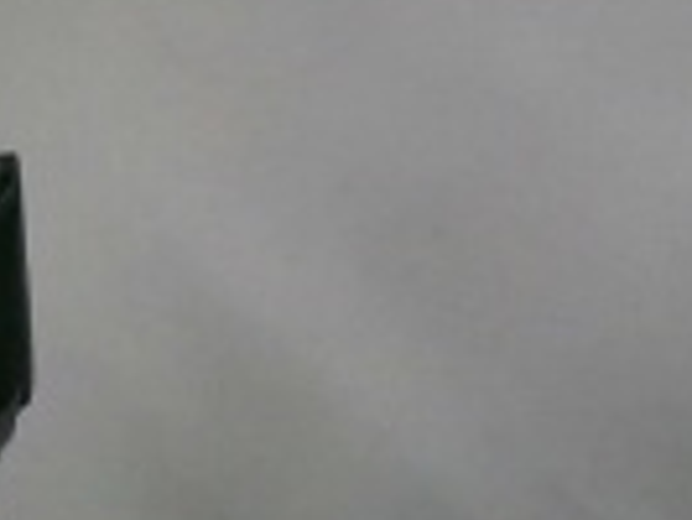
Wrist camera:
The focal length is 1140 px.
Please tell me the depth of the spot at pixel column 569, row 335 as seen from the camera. 148mm from the camera.
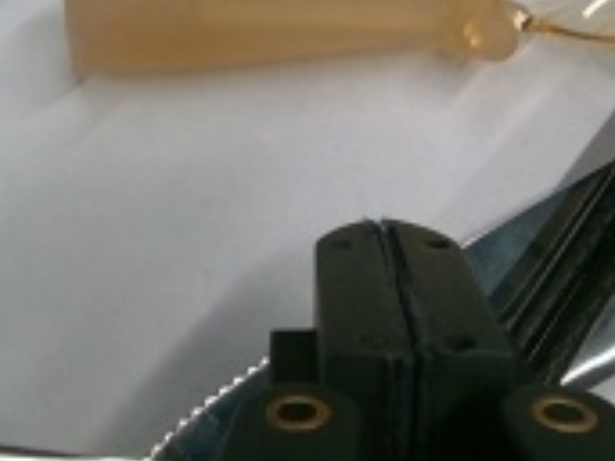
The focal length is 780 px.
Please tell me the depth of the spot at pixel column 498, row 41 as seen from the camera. 143mm from the camera.
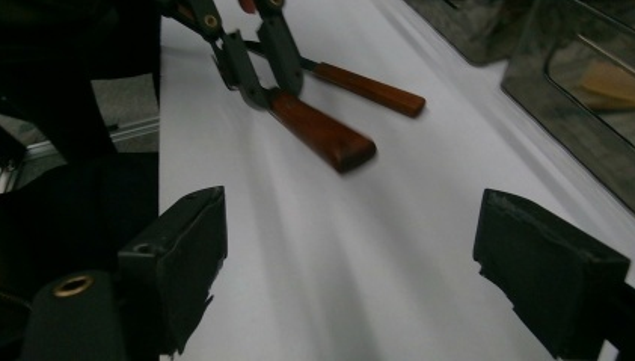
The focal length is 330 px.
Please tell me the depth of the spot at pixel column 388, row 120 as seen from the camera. 243mm from the camera.
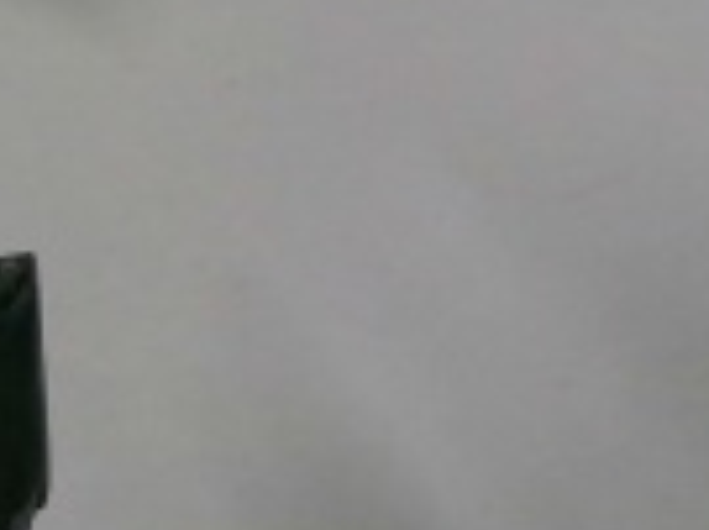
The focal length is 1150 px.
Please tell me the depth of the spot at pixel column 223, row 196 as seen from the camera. 195mm from the camera.
